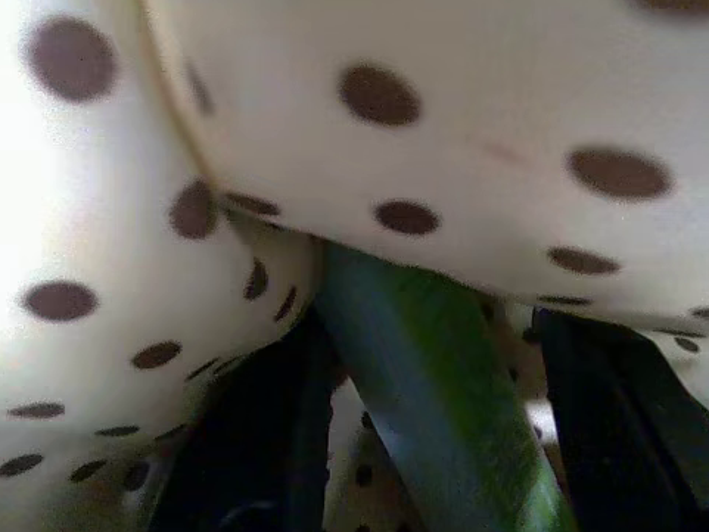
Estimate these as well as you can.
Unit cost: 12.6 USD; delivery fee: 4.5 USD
Query: What is the Euclidean distance between the surface at <326, 266> and the point at <454, 429>?
Result: About 2.8 centimeters.
Query: depth from camera for the surface at <297, 388>
Result: About 7.0 centimeters.
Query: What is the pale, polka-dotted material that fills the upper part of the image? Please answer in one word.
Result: Fabric
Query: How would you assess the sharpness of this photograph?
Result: The photograph is somewhat blurry and grainy.
Query: Range to the surface at <622, 435>?
Result: About 6.5 centimeters.
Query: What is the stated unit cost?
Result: The stated unit cost is 12.6 USD.
Query: What's the depth of the point at <454, 429> in this frame?
Result: About 7.8 centimeters.
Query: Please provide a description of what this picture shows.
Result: The picture shows a close-up of a long green object between two dark gripper fingers, partly covered by pale fabric with dark brown polka dots.
